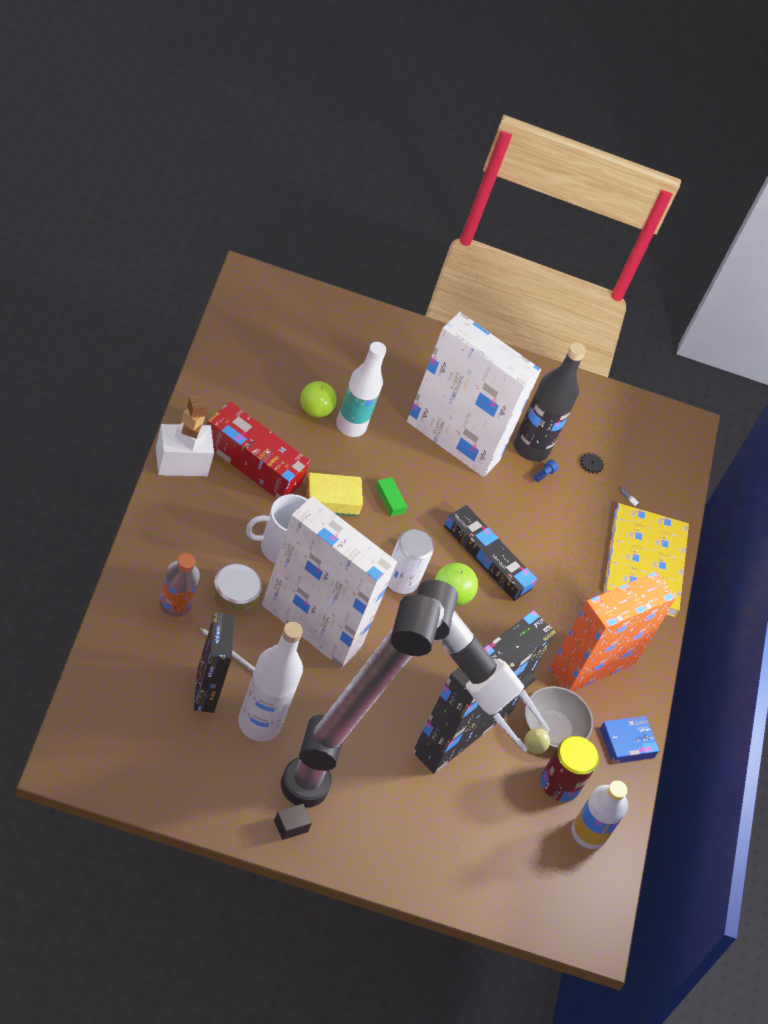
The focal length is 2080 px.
Along the camera's viewing axis, pixel [92, 302] is 17 ft out.
The book at [646, 550] is at a depth of 13 ft.
Relative to the box at [257, 451], pixel [445, 38] is further back by 7 ft.
